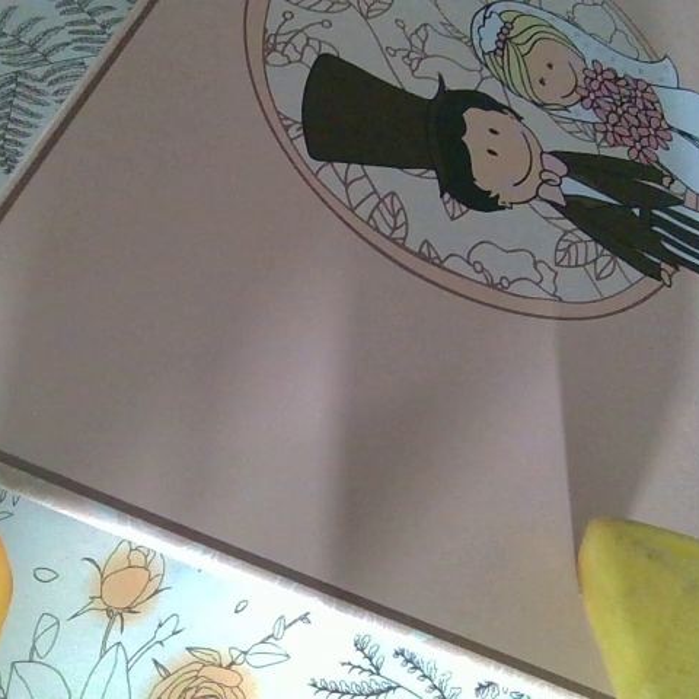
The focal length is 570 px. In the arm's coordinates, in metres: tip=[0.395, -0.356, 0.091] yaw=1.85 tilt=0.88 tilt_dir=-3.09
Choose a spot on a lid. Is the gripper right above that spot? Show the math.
Lid: at (289, 335)
Where the gripper would land: (291, 557)
Offset right in the image ≈ -0.002 m
Offset up in the image ≈ 0.035 m
Image right, in the arm's axes = (cos(yaw), sin(yaw)) = (cos(1.85), sin(1.85)) = (-0.276, 0.961)
Image up, in the arm's axes = (-sin(yaw), cos(yaw)) = (-0.961, -0.276)
Move = offset right · image right + offset up · image up = -0.002 · (-0.276, 0.961) + 0.035 · (-0.961, -0.276) = (-0.033, -0.012) m
Target = tip + move = (0.395, -0.356) + (-0.033, -0.012) = (0.362, -0.368) m
Length of the move = √((-0.033)² + (-0.012)²) = 0.035 m
Lined up (within 0.02 m)? 0.035 ≥ 0.02, so no
